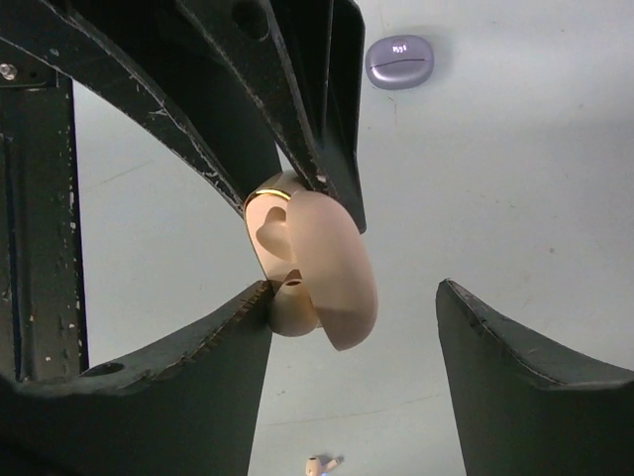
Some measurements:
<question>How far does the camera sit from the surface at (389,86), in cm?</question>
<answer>39.8 centimeters</answer>
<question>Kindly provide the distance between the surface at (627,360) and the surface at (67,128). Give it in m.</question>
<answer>0.589 meters</answer>
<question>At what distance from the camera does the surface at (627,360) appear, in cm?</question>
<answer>38.7 centimeters</answer>
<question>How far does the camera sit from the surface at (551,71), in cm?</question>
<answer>39.5 centimeters</answer>
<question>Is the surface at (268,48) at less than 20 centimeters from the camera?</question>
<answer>Yes</answer>
